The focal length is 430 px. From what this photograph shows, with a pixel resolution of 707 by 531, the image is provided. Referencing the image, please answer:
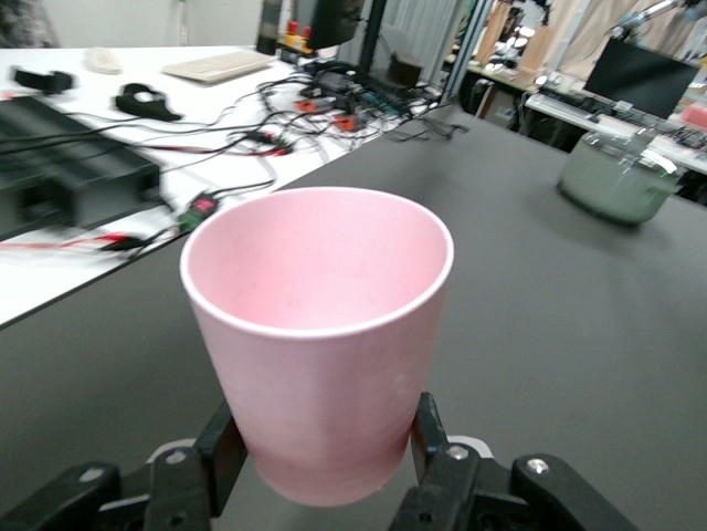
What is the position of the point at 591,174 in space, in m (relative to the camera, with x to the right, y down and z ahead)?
(0.547, -0.224, 0.991)

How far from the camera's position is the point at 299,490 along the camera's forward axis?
0.398 feet

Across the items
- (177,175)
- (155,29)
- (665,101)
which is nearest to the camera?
(177,175)

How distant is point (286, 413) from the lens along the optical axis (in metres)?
0.09

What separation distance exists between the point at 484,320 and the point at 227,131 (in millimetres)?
604

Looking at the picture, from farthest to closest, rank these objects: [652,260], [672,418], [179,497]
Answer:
[652,260] → [672,418] → [179,497]

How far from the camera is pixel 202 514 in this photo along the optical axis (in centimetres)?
8.4

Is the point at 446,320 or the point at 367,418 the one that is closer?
the point at 367,418

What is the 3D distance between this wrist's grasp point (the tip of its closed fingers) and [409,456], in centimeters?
22.0

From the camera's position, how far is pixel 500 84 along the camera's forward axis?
9.149 feet

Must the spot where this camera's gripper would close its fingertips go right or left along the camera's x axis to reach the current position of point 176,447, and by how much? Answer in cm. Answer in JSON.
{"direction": "left", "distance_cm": 3.9}

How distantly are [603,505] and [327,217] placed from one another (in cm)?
10.3

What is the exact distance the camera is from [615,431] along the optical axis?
1.471 feet

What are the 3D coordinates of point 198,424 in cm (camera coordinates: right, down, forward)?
(-12.4, 12.0, 33.2)

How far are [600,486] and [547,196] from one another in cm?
77.8

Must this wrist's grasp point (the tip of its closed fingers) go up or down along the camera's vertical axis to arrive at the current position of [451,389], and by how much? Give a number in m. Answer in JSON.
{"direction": "down", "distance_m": 0.059}

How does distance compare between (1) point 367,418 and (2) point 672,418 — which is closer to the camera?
(1) point 367,418

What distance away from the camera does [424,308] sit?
89 mm

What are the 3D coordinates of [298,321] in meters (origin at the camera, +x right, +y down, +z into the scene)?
(-0.021, 0.018, 0.151)

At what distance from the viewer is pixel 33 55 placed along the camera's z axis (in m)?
0.88

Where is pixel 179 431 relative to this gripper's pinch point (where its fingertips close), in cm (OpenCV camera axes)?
(-12.4, 6.0, 15.8)

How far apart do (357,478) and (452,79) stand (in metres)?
1.62

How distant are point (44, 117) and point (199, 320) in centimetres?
62.5

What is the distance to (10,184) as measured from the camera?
42.6 cm

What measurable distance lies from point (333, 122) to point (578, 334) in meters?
0.73

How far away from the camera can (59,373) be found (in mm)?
335
